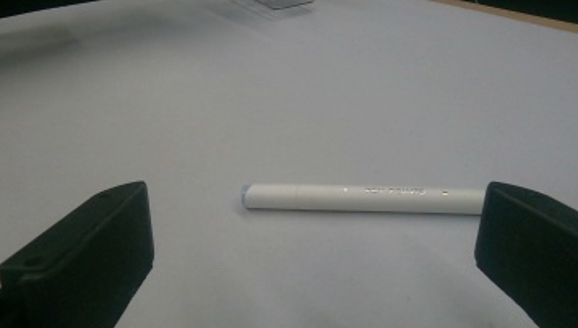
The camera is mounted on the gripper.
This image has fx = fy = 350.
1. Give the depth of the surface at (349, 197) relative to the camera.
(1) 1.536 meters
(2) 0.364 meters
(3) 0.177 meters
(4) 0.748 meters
3
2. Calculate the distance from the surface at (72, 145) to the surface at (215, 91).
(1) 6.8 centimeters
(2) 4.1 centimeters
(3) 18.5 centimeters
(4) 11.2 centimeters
4
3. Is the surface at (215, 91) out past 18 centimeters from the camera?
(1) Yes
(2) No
1
